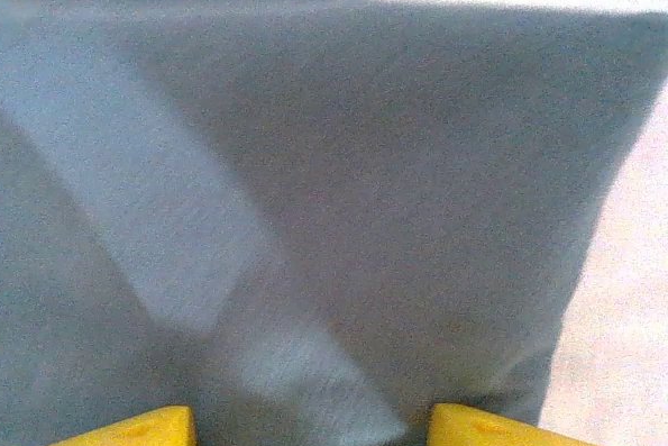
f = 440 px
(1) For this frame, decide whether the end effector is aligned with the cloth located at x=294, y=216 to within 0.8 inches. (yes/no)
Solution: no
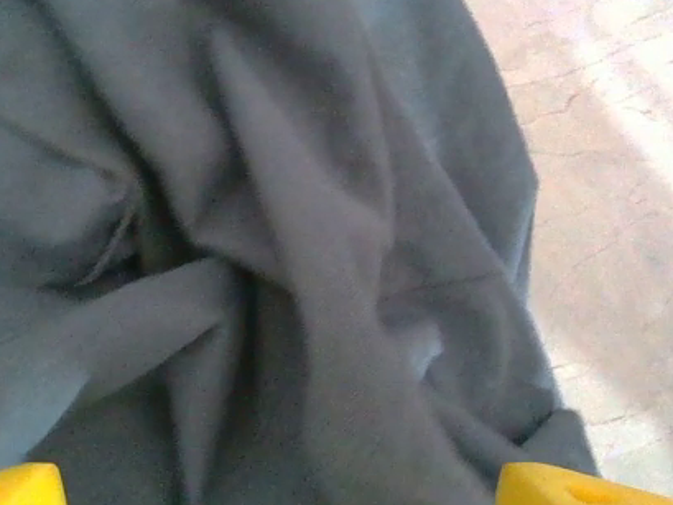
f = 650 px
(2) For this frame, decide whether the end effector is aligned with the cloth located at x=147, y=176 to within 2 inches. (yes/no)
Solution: yes
